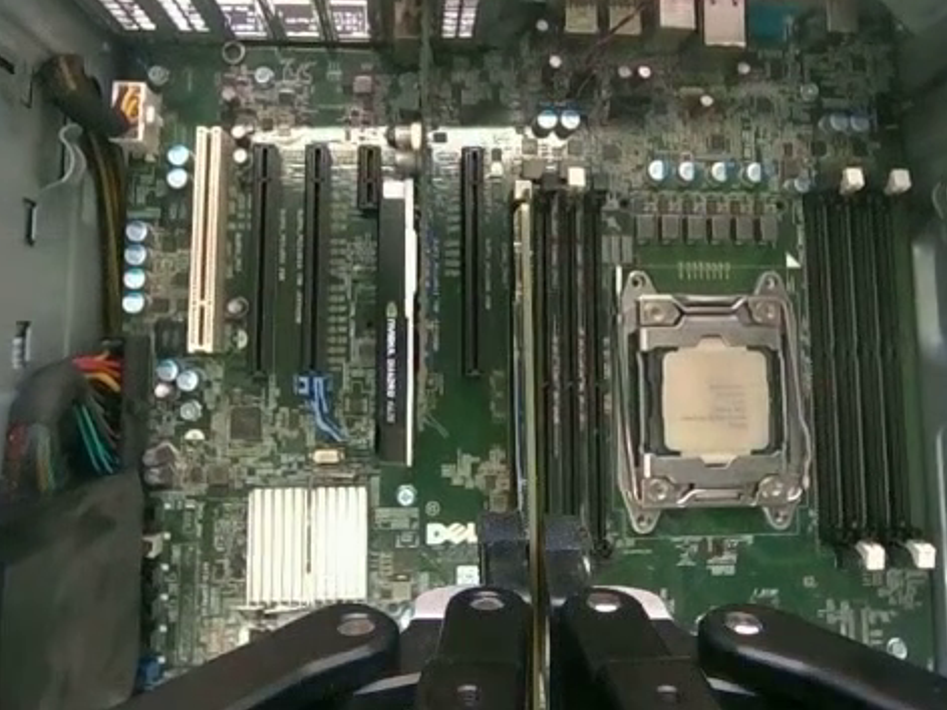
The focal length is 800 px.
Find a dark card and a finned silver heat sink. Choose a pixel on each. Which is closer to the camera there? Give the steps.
Dark card: pixel (396, 335), depth ≈ 24.4 cm
Finned silver heat sink: pixel (305, 542), depth ≈ 29.2 cm
Compare the depths: 24.4 < 29.2
Closer: dark card
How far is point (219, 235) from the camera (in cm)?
30.3
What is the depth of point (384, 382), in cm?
24.3
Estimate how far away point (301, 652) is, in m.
0.100
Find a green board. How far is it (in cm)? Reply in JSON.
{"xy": [633, 123], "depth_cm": 33.1}
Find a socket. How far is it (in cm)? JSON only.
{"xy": [717, 400], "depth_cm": 31.3}
